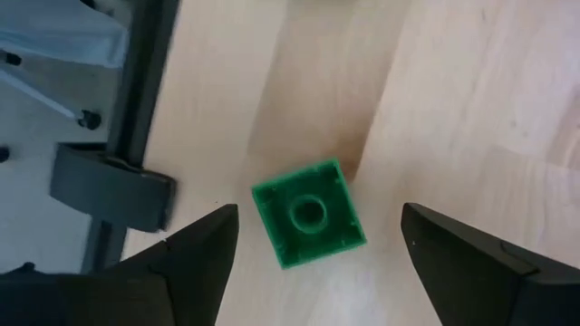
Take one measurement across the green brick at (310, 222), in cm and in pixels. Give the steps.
Physical size ≈ 3.2 cm
Endpoints: (293, 172), (322, 256)
Apparent size = sqrt((322 - 293)^2 + (256 - 172)^2) = 89 px
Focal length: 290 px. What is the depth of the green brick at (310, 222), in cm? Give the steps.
Depth = focal length * physical size / apparent size = 290 * 3.2 / 89 = 10.4 cm
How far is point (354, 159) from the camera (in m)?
0.121
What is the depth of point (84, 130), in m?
1.030
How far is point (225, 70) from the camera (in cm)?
12.4
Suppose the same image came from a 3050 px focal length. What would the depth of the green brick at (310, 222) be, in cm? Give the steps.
Depth = focal length * physical size / apparent size = 3050 * 3.2 / 89 = 109.7 cm
